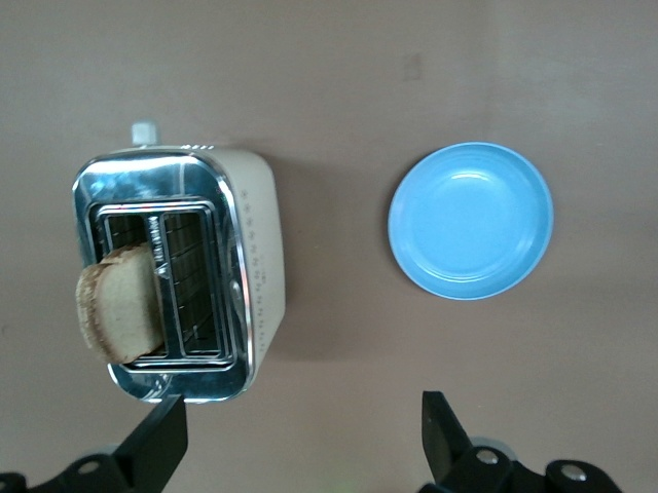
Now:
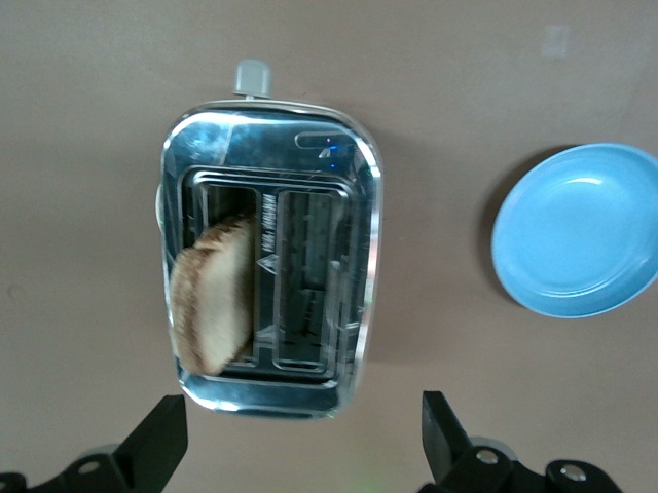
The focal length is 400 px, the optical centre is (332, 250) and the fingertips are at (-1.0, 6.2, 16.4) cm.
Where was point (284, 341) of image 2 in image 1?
[197, 337]
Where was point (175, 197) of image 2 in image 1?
[85, 229]
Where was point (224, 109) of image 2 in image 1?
[110, 158]
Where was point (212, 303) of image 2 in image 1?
[116, 305]
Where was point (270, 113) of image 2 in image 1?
[142, 156]
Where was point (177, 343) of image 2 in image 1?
[88, 338]
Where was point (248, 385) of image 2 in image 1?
[164, 374]
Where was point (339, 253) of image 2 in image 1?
[213, 256]
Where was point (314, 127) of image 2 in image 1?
[174, 162]
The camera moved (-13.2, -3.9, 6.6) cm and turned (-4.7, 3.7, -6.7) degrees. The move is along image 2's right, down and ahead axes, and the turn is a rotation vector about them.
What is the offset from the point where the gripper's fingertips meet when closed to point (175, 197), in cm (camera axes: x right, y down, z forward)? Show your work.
Match in image 1: (85, 229)
Lens distortion: small
With the camera's turn undone = (85, 229) rotated by (4.7, -3.7, 6.7) degrees = (51, 162)
Disparity in x = 51 - 175 = -124 px
Pixels from centre = 51 - 332 = -281 px
Depth = (focal length * move right - pixels from centre * move ahead) / disparity = (400 * (-13.2) - (-281) * 6.6) / (-124) = (-5280 - (-1854.6)) / (-124) = -3425.4 / (-124) = 27.6 cm
Right of the camera = (x - centre x) * depth / focal length = (175 - 332) * 27.6 / 400 = -10.8 cm
Down from the camera = (y - centre y) * depth / focal length = (197 - 250) * 27.6 / 400 = -3.7 cm
From the fingertips = (right, down, depth) - fingertips = (-10.8, -3.7, 27.6) - (-1.0, 6.2, 16.4) = (-9.8, -9.9, 11.2) cm
Would closing now pinch that exact spot? no
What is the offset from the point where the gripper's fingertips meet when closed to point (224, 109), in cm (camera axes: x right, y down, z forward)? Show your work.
Match in image 1: (110, 158)
Lens distortion: small
With the camera's turn undone = (110, 158) rotated by (4.7, -3.7, 6.7) degrees = (84, 90)
Disparity in x = 84 - 224 = -140 px
Pixels from centre = 84 - 332 = -248 px
Depth = (focal length * move right - pixels from centre * move ahead) / disparity = (400 * (-13.2) - (-248) * 6.6) / (-140) = (-5280 - (-1636.8)) / (-140) = -3643.2 / (-140) = 26.0 cm
Right of the camera: about -7.1 cm
Down from the camera: about -9.3 cm
From the fingertips = (right, down, depth) - fingertips = (-7.1, -9.3, 26.0) - (-1.0, 6.2, 16.4) = (-6.1, -15.5, 9.6) cm
Would closing now pinch that exact spot? no
